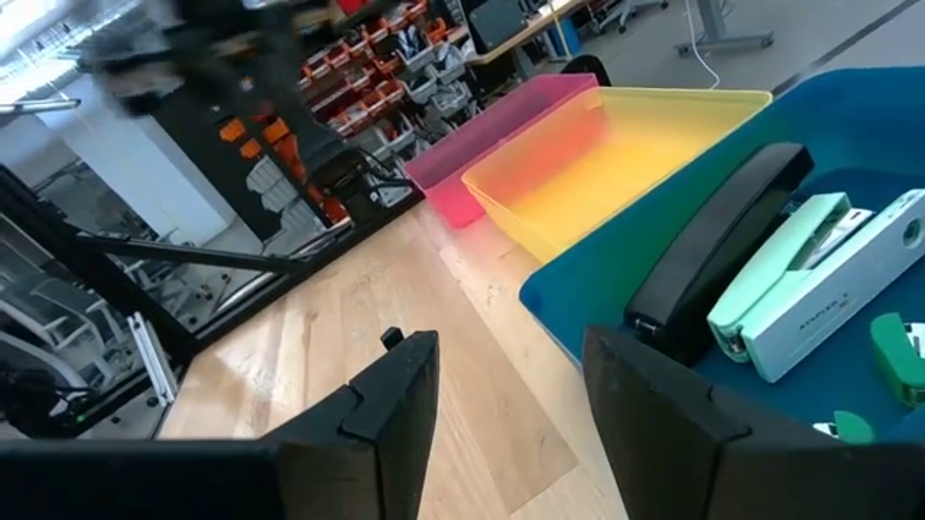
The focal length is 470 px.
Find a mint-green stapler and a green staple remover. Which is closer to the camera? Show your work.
Mint-green stapler: at (810, 282), depth ~ 22.2 cm
Green staple remover: at (902, 354), depth ~ 19.2 cm
Compare the depths: 19.2 < 22.2
Closer to the camera: green staple remover
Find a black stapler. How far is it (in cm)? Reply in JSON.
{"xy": [723, 230], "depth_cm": 26.2}
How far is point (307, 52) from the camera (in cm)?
36.5
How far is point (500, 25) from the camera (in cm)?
233.0
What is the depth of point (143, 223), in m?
4.565
